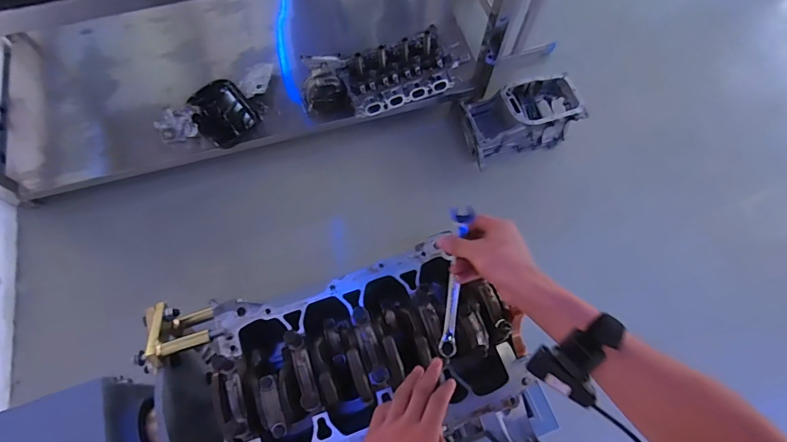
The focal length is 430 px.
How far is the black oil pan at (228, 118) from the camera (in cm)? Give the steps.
Edges: (197, 90), (238, 142)
Physical size: about 24.1 cm
Apparent size = sqrt((238 - 197)^2 + (142 - 90)^2) = 66 px
Distance from the camera = focal length * physical size / apparent size = 430 * 24.1 / 66 = 157.0 cm
